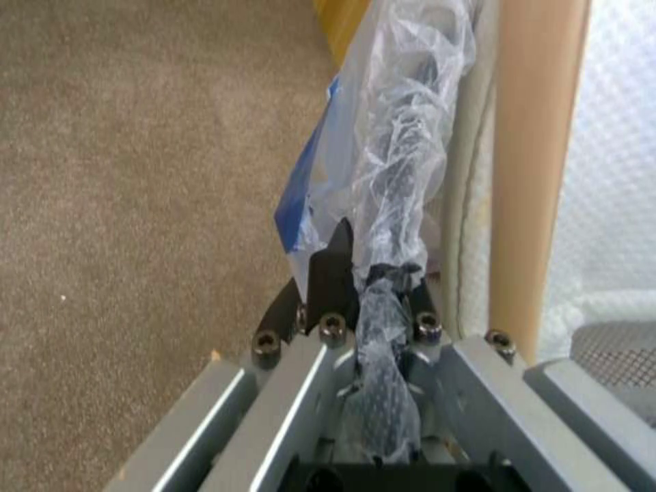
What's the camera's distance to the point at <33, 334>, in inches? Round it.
13
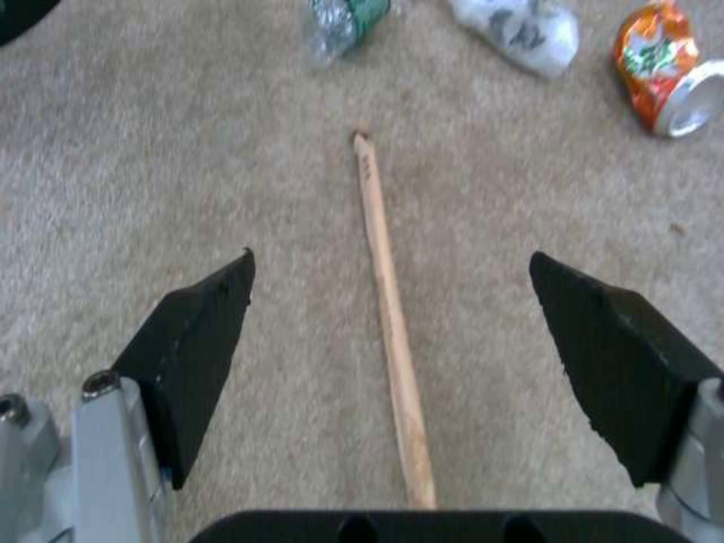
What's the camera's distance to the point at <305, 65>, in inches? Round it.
15
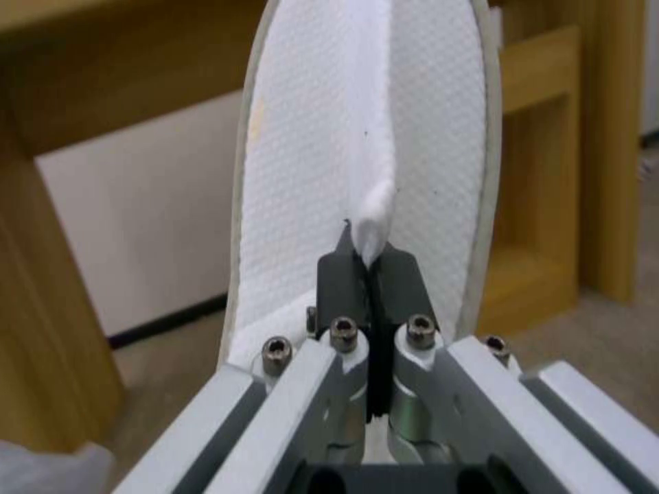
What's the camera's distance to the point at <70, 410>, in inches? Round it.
31
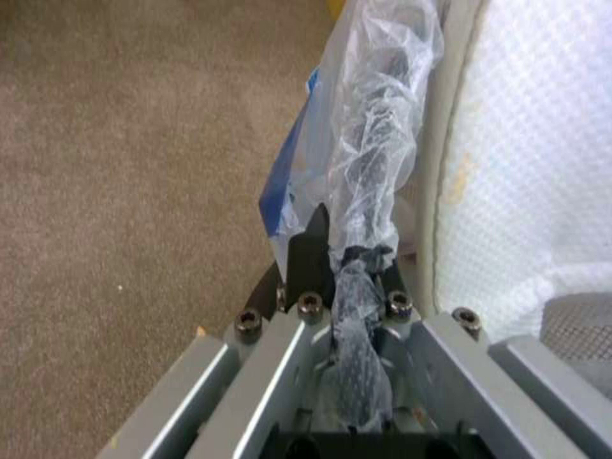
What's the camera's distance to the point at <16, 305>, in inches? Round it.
13
